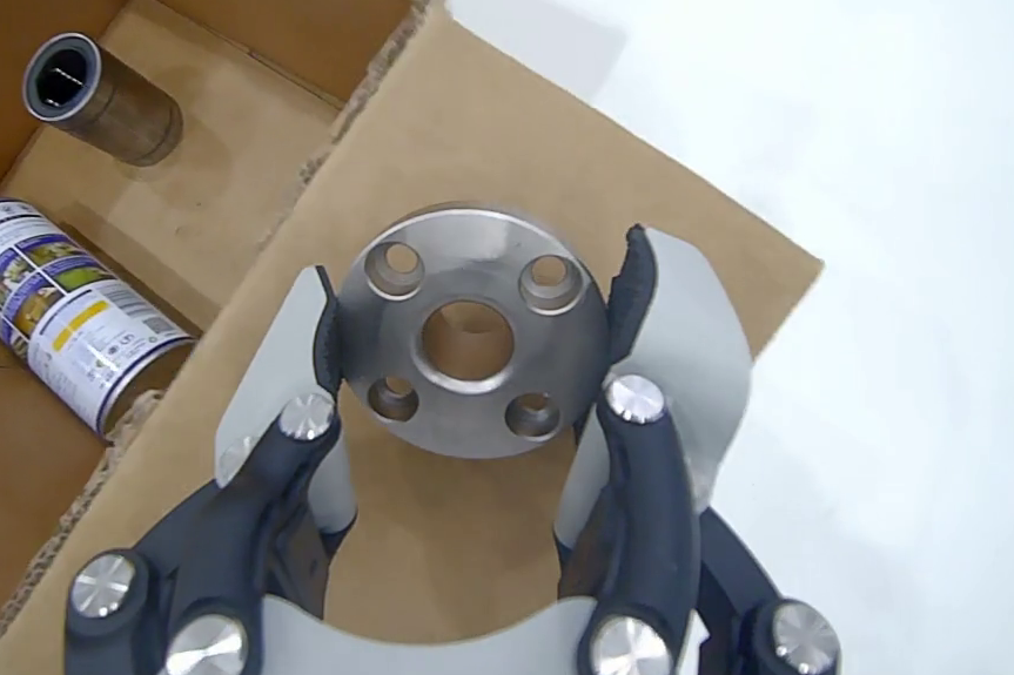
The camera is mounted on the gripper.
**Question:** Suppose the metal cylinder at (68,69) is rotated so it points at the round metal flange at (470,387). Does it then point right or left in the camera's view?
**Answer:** right

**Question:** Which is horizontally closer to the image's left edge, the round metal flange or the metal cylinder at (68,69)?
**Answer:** the metal cylinder

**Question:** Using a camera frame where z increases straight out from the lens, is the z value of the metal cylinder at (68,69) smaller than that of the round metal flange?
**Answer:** no

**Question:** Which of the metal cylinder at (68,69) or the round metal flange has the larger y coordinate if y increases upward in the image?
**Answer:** the metal cylinder

